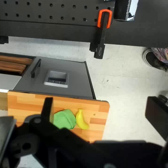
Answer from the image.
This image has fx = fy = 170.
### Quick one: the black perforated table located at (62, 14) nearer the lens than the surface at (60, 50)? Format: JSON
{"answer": true}

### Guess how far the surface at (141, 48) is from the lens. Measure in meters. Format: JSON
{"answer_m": 1.133}

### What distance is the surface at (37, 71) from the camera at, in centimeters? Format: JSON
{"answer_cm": 86.9}

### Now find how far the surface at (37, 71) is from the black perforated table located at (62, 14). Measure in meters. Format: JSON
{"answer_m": 0.483}

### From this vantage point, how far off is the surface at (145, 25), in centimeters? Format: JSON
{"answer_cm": 47.7}

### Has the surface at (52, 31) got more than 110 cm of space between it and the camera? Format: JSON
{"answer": false}

